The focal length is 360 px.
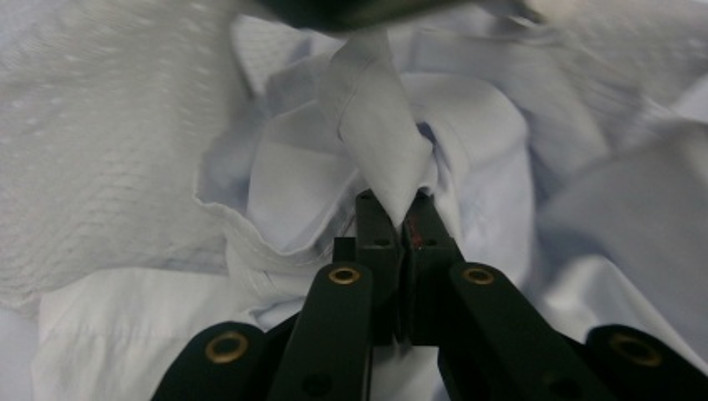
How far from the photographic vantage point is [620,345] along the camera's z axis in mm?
53

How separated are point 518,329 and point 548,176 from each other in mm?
122

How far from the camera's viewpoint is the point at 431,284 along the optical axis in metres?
0.076

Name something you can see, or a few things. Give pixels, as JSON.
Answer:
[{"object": "shirt", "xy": [376, 126]}]

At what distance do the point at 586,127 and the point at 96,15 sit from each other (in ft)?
0.810

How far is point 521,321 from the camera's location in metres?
0.057

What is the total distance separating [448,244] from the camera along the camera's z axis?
77mm

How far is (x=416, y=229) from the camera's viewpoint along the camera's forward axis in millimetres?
83

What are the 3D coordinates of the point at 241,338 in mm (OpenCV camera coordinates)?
(-17, 21, 56)

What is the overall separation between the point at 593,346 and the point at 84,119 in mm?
200

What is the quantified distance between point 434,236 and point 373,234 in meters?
0.014

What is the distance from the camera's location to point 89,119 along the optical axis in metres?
0.162

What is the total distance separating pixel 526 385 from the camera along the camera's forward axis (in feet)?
0.153

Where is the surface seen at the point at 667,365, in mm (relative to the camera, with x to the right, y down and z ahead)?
(43, 22, 49)

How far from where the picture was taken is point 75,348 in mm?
116
